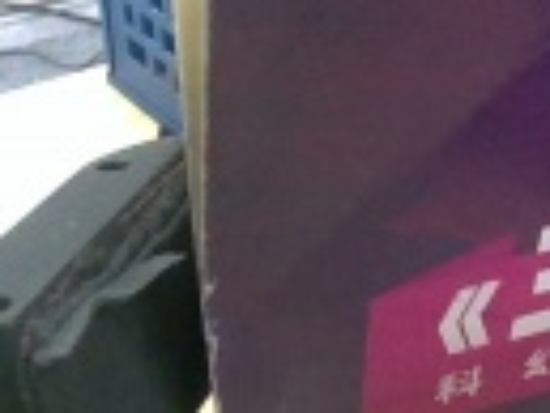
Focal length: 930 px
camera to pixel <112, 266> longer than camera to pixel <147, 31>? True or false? false
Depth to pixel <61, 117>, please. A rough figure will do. 48 cm
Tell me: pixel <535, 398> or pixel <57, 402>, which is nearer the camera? pixel <57, 402>
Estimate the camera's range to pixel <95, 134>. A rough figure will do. 46 cm
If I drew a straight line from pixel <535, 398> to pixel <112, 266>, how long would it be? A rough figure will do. 5 cm
